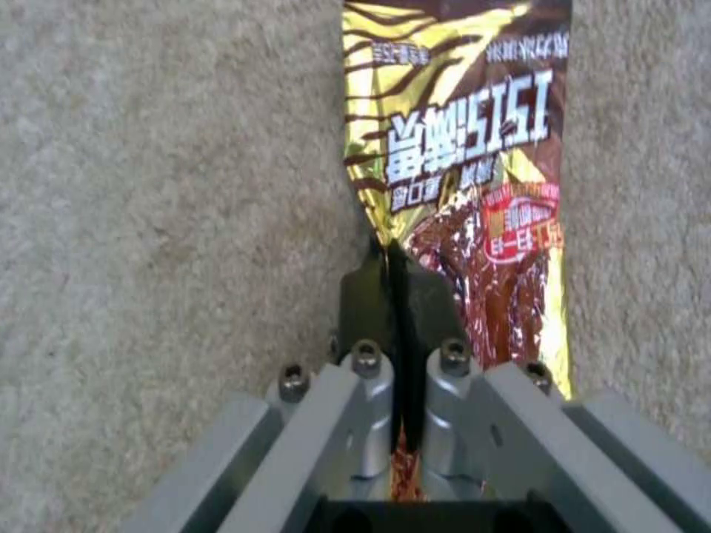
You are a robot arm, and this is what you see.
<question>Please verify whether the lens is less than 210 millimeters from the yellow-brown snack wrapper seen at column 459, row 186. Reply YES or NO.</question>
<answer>YES</answer>
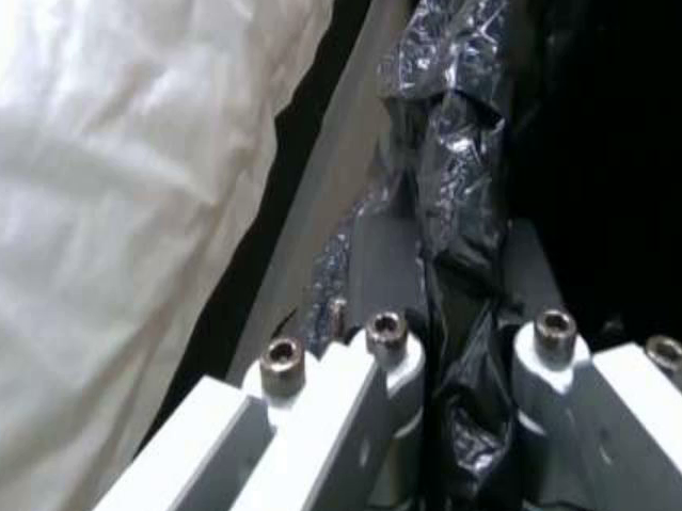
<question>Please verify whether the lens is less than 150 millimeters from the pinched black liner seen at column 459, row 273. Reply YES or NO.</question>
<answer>YES</answer>
